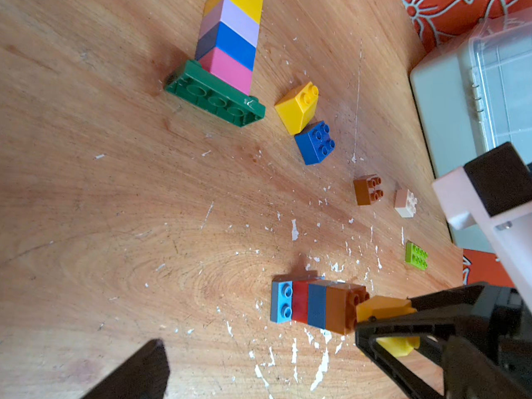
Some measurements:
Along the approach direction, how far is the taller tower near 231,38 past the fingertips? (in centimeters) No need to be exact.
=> Around 16cm to go.
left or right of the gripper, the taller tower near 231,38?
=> Going by the photo, left.
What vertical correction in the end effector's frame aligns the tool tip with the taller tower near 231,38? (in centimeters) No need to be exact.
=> Shift 9cm up.
